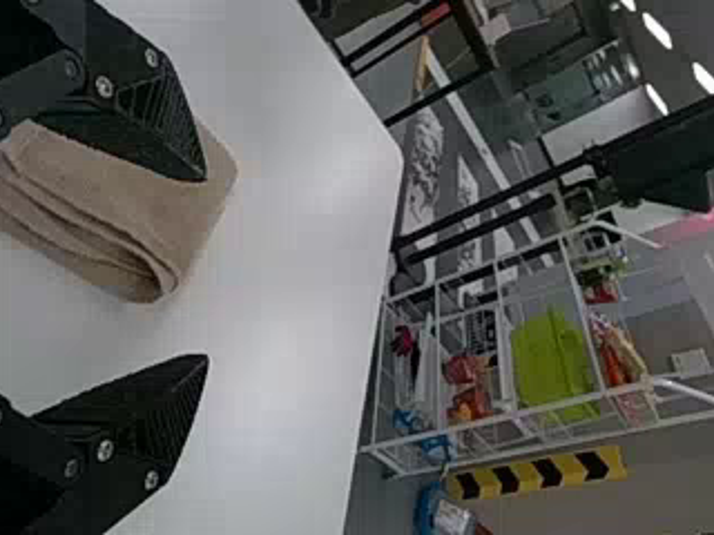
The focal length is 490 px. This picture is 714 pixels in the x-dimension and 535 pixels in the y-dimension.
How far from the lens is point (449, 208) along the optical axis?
12.887 feet

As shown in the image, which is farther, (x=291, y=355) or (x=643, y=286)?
(x=643, y=286)

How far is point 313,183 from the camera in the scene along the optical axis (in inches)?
26.71

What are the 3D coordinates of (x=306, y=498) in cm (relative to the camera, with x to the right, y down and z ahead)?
(-4.7, 21.8, 46.1)

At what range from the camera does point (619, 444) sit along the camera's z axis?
1.92 m

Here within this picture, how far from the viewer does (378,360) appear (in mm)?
2050

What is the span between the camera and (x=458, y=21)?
1.81m

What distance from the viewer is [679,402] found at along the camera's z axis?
1.76 metres

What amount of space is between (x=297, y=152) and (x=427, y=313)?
6.491 feet

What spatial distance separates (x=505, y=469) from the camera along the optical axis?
84.06 inches

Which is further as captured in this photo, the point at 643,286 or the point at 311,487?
the point at 643,286

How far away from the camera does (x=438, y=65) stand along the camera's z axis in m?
5.56

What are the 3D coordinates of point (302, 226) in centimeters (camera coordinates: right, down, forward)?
(-6.8, -5.2, 62.0)

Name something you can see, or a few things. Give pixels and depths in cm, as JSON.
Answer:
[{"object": "towel", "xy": [117, 210], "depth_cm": 36.6}]

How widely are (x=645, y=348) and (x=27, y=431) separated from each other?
2.45 meters

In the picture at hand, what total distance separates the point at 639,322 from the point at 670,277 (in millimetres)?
249

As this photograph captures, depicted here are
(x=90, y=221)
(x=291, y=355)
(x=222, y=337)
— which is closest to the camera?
(x=90, y=221)

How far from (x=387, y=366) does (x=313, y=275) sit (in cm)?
154.0
